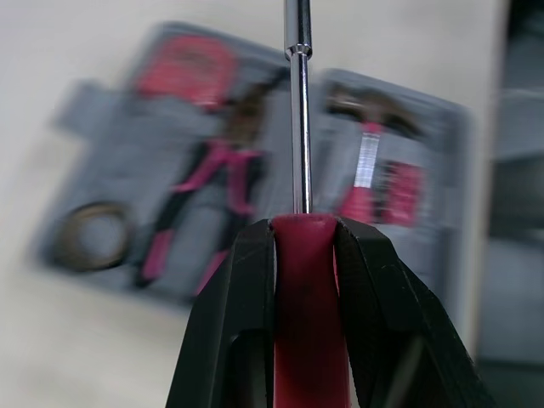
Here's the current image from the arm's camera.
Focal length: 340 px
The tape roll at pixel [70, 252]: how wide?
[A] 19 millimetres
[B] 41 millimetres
B
